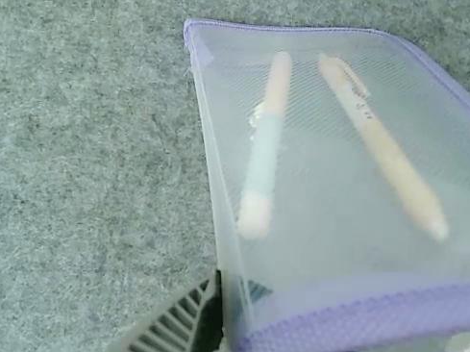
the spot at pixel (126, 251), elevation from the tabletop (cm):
0.0
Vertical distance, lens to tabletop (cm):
26.0
